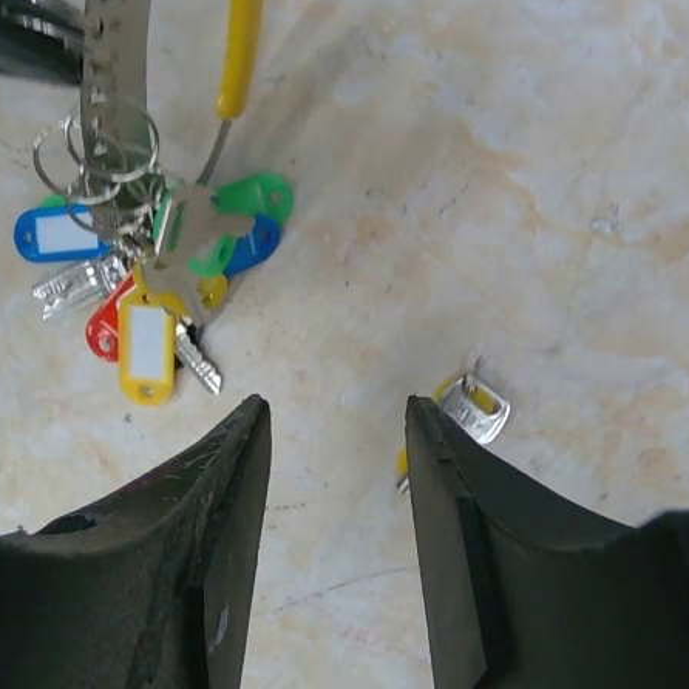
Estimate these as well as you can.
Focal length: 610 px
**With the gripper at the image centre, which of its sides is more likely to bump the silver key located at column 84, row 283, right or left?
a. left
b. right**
a

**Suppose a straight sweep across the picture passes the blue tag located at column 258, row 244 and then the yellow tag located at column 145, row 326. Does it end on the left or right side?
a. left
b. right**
a

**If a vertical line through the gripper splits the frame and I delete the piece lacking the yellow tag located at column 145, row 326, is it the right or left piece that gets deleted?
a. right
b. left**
a

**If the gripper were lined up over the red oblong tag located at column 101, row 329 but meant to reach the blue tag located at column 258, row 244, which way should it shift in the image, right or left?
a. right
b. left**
a

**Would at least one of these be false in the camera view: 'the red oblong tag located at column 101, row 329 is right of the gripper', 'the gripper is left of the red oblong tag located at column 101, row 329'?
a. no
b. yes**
b

